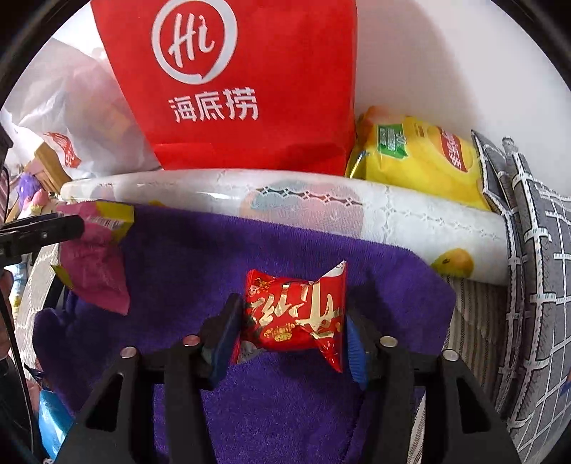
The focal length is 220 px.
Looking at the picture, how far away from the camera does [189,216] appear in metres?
0.15

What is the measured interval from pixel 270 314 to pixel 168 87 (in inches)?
7.71

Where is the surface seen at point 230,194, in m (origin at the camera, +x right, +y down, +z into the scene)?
(-0.043, -0.034, 0.149)

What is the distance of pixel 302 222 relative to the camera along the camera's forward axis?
0.448 ft

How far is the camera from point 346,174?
0.17 m

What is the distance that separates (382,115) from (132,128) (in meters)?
0.30

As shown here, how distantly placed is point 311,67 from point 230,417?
0.22 metres

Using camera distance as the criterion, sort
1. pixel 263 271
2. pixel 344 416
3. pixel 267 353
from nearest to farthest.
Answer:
pixel 344 416 → pixel 267 353 → pixel 263 271

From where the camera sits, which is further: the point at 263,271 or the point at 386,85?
the point at 386,85

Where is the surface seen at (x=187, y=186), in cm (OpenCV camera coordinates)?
(-8.2, -4.5, 15.9)

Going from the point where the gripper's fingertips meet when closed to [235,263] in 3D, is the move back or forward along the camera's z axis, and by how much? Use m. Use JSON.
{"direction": "forward", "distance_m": 0.026}

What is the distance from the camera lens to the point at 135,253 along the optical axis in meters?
0.17

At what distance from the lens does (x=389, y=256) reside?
0.12 metres

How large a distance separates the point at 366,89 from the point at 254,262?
0.23m

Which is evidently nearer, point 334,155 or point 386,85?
point 334,155

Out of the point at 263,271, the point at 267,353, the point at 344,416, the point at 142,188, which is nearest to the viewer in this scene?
the point at 344,416

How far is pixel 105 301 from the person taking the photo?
0.417ft

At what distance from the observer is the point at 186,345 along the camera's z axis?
0.233 ft

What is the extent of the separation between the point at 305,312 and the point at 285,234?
0.05m

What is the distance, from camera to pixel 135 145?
0.22 meters

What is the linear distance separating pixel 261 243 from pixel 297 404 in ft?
0.35

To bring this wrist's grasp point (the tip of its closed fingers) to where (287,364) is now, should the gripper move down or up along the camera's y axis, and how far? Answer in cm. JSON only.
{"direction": "down", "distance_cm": 3.7}

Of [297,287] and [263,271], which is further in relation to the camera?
[263,271]

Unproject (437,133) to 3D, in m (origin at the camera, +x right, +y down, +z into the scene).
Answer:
(0.151, -0.113, 0.167)

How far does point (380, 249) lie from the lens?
0.403ft

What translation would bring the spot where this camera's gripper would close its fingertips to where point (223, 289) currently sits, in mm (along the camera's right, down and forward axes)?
(-48, -4, 20)

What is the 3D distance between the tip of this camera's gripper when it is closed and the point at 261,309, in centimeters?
2.9
